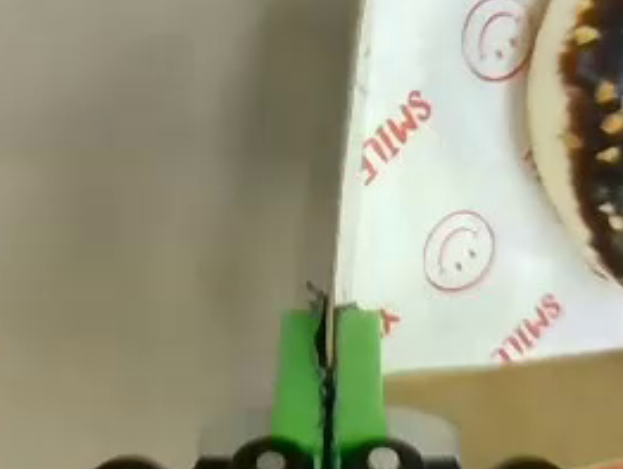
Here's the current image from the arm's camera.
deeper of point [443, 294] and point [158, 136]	point [158, 136]
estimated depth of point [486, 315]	184 mm
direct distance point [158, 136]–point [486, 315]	127 mm
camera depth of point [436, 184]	170 mm
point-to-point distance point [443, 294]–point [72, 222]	136 mm
